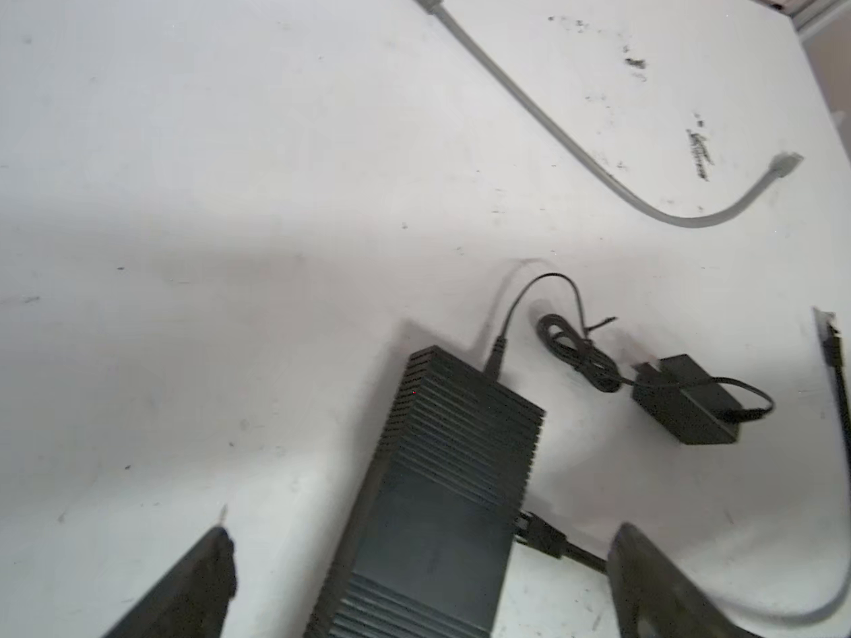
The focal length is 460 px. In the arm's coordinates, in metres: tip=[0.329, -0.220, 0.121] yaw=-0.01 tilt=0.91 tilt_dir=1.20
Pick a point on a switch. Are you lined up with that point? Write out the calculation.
Switch: pixel (440, 521)
Spot straight below the gripper: (302, 511)
Gap right in the picture ≈ 0.050 m
Gap up in the picture ≈ -0.003 m
Picture right, in the arm's axes = (cos(yaw), sin(yaw)) = (cos(-0.01), sin(-0.01)) = (1.000, -0.010)
Picture up, in the arm's axes = (-sin(yaw), cos(yaw)) = (0.010, 1.000)
Move = gap right × picture right + gap up × picture up = 0.050 × (1.000, -0.010) + (-0.003) × (0.010, 1.000) = (0.050, -0.004) m
Target = tip + move = (0.329, -0.220) + (0.050, -0.004) = (0.379, -0.224) m
Length of the move = √(0.050² + (-0.004)²) = 0.050 m
Lined up (within 0.02 m)? 0.050 ≥ 0.02, so no
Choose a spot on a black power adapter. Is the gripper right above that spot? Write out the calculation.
Black power adapter: pixel (684, 401)
Spot straight below the gripper: (302, 511)
Gap right in the picture ≈ 0.206 m
Gap up in the picture ≈ 0.047 m
Picture right, in the arm's axes = (cos(yaw), sin(yaw)) = (cos(-0.01), sin(-0.01)) = (1.000, -0.010)
Picture up, in the arm's axes = (-sin(yaw), cos(yaw)) = (0.010, 1.000)
Move = gap right × picture right + gap up × picture up = 0.206 × (1.000, -0.010) + 0.047 × (0.010, 1.000) = (0.206, 0.045) m
Target = tip + move = (0.329, -0.220) + (0.206, 0.045) = (0.535, -0.175) m
Length of the move = √(0.206² + 0.045²) = 0.211 m
Lined up (within 0.02 m)? 0.211 ≥ 0.02, so no
